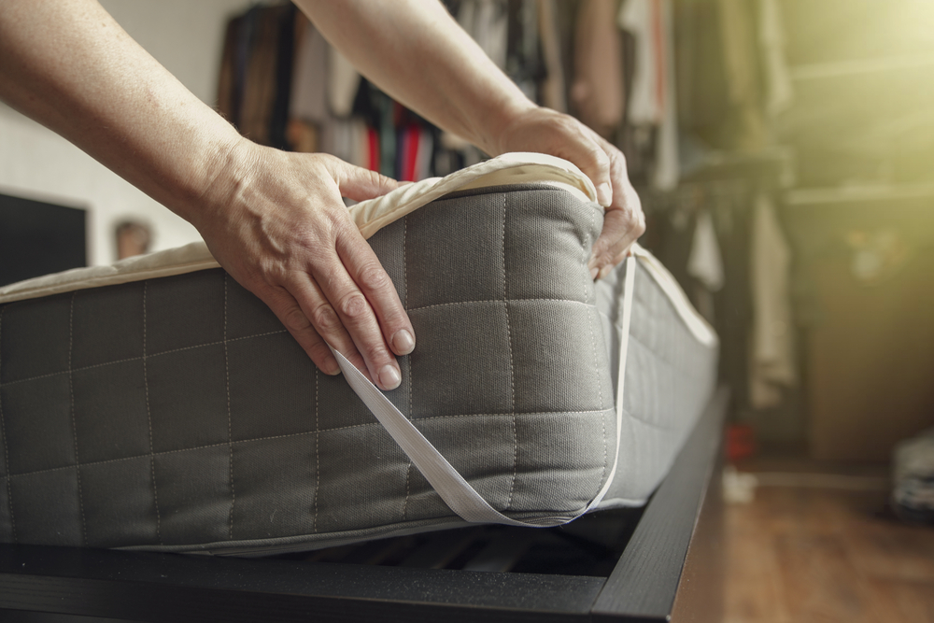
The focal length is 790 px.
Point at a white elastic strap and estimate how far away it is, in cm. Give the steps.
Pixel: (445, 470)
Edge pixels: (406, 453), (622, 403)
Span in pixels = sqrt((622 - 406)^2 + (453 - 403)^2) = 222 px
True span: about 14.0 cm
Distance from the camera = focal length * true span / span in pixels = 790 * 14.0 / 222 = 49.8 cm
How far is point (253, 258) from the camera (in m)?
0.522
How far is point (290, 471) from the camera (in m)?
0.539
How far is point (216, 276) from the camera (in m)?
0.560
